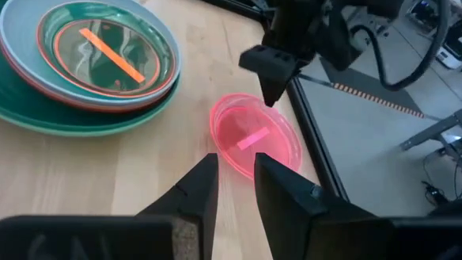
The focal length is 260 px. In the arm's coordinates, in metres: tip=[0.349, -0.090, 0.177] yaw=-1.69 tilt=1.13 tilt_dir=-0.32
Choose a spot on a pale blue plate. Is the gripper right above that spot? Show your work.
Pale blue plate: pixel (27, 14)
Going straight down, the gripper lands: below the picture
Error right in the picture ≈ -0.180 m
Error up in the picture ≈ 0.208 m
Picture right, in the arm's axes = (cos(yaw), sin(yaw)) = (cos(-1.69), sin(-1.69)) = (-0.119, -0.993)
Picture up, in the arm's axes = (-sin(yaw), cos(yaw)) = (0.993, -0.119)
Move = error right × picture right + error up × picture up = -0.180 × (-0.119, -0.993) + 0.208 × (0.993, -0.119) = (0.228, 0.154) m
New position = tip + move = (0.349, -0.090) + (0.228, 0.154) = (0.577, 0.064) m
Distance to move = √(0.228² + 0.154²) = 0.275 m
Lined up (within 0.02 m)? 0.275 ≥ 0.02, so no
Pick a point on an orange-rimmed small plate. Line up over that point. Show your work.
Orange-rimmed small plate: pixel (106, 50)
Going straight down, the gripper lands: below the picture
Error right in the picture ≈ -0.095 m
Error up in the picture ≈ 0.211 m
Picture right, in the arm's axes = (cos(yaw), sin(yaw)) = (cos(-1.69), sin(-1.69)) = (-0.119, -0.993)
Picture up, in the arm's axes = (-sin(yaw), cos(yaw)) = (0.993, -0.119)
Move = error right × picture right + error up × picture up = -0.095 × (-0.119, -0.993) + 0.211 × (0.993, -0.119) = (0.221, 0.069) m
New position = tip + move = (0.349, -0.090) + (0.221, 0.069) = (0.570, -0.021) m
Distance to move = √(0.221² + 0.069²) = 0.232 m
Lined up already (within 0.02 m)? 0.232 ≥ 0.02, so no
